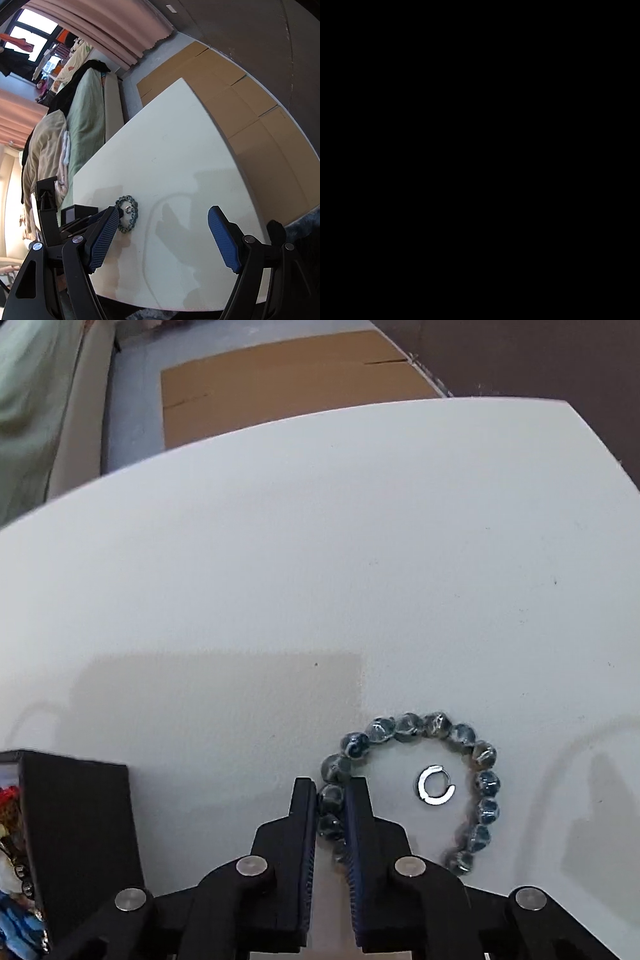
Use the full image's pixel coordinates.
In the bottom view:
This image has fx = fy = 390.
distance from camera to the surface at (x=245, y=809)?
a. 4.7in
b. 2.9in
a
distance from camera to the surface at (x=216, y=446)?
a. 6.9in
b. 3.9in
a
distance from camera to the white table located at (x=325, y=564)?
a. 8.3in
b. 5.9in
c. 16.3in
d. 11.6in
b
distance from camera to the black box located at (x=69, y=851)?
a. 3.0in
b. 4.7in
a
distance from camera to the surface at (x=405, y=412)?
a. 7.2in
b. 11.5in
a
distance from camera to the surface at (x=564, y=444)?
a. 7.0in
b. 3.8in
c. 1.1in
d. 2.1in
a
